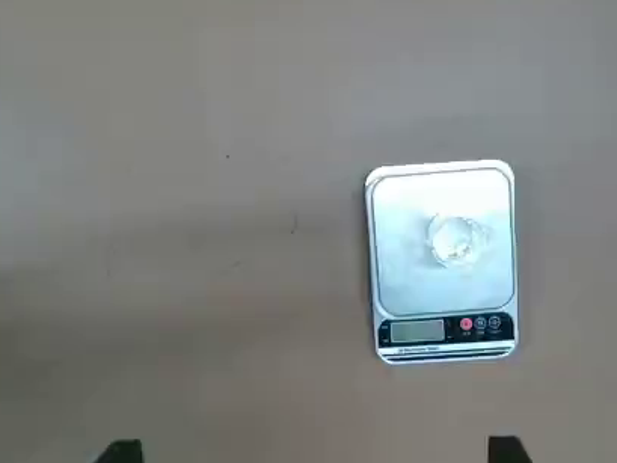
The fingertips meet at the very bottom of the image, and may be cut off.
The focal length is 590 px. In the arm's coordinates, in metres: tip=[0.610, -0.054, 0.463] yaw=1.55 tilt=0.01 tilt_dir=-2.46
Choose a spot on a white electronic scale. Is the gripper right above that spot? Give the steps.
White electronic scale: at (439, 323)
Where the gripper would land: (349, 241)
Error right in the image ≈ 0.091 m
Error up in the image ≈ -0.081 m
Image right, in the arm's axes = (cos(yaw), sin(yaw)) = (cos(1.55), sin(1.55)) = (0.021, 1.000)
Image up, in the arm's axes = (-sin(yaw), cos(yaw)) = (-1.000, 0.021)
Move = error right * image right + error up * image up = 0.091 * (0.021, 1.000) + (-0.081) * (-1.000, 0.021) = (0.083, 0.089) m
Goal = tip + move = (0.610, -0.054) + (0.083, 0.089) = (0.693, 0.035) m
Distance to move = sqrt(0.083^2 + 0.089^2) = 0.122 m
Lined up (within 0.02 m)? 0.122 >= 0.02, so no
